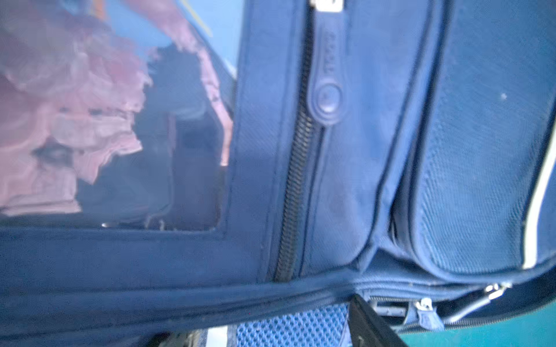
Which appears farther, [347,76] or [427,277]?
[427,277]

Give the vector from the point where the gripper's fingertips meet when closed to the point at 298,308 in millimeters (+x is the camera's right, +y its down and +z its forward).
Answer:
(10, 4, -6)

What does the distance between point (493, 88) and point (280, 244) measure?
0.346 feet

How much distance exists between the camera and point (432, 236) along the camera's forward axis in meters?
0.089

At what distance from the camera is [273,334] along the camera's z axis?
0.093m

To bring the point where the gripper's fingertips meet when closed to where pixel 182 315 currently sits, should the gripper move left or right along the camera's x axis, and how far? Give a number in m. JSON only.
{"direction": "left", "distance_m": 0.038}

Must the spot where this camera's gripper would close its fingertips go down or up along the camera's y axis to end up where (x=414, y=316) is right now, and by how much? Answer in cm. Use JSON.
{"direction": "down", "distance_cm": 2.0}

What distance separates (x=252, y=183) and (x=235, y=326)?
62 mm

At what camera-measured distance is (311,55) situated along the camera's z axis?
65 millimetres

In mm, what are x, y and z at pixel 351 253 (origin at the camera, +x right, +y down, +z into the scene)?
(36, 32, 92)

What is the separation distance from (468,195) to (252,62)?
10.8cm

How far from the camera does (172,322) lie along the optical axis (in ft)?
0.248

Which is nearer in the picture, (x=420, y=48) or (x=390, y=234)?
(x=420, y=48)

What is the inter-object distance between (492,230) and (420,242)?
0.042 m

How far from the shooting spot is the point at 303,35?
2.55 inches

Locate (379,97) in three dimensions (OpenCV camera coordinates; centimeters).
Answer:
(3.8, -2.8, 7.1)

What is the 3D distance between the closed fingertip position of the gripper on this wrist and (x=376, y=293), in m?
0.050

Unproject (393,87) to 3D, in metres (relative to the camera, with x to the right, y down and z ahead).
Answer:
(0.043, -0.032, 0.071)

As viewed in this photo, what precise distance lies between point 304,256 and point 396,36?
8.7 centimetres

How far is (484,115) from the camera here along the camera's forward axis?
80mm

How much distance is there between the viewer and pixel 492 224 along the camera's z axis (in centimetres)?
9.4

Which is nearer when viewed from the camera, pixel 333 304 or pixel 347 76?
pixel 347 76

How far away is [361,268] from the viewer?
93 millimetres

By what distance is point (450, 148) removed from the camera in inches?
3.13
